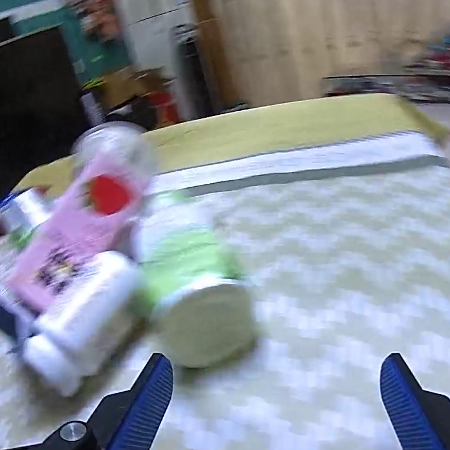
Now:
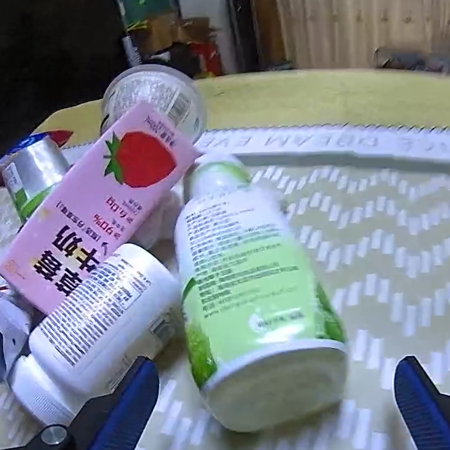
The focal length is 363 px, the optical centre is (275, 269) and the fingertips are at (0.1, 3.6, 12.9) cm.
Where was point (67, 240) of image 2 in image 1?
[56, 258]
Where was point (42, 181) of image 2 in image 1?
[33, 220]
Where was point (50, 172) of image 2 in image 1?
[38, 213]
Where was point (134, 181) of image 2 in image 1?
[103, 211]
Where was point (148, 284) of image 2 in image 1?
[119, 275]
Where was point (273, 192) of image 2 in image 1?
[209, 209]
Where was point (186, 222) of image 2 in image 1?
[140, 233]
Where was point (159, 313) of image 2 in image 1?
[129, 293]
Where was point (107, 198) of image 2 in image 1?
[84, 225]
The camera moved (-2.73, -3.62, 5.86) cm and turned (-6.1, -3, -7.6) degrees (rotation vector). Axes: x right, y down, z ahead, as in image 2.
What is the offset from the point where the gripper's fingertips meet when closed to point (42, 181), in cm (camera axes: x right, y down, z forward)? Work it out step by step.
In image 1: (33, 220)
Lens distortion: too large to triangulate
Depth ≈ 19.9 cm
Right of the camera ≈ -15.4 cm
Down from the camera ≈ -5.8 cm
Offset = (right, down, depth) − fingertips = (-15.4, -5.8, 19.9) − (0.1, 3.6, 12.9) = (-15.5, -9.4, 7.0) cm
Between the fingers? no
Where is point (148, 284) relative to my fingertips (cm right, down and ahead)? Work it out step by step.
In image 1: (119, 275)
Lens distortion: large, but it has little effect on this depth
Without the rotation = (119, 275) rotated by (6.1, 3, 7.6) degrees = (143, 217)
Parallax in y = 217 − 284 = -67 px
Pixels from centre = 217 − 269 = -52 px
Depth = (focal length × move down − pixels from centre × move ahead) / parallax = (363 × (-3.62) − (-52) × 5.86) / (-67) = (-1314.06 − (-304.72)) / (-67) = -1009.34 / (-67) = 15.1 cm
Right of the camera ≈ -5.6 cm
Down from the camera ≈ 0.7 cm
Offset = (right, down, depth) − fingertips = (-5.6, 0.7, 15.1) − (0.1, 3.6, 12.9) = (-5.7, -2.9, 2.2) cm
Between the fingers? no
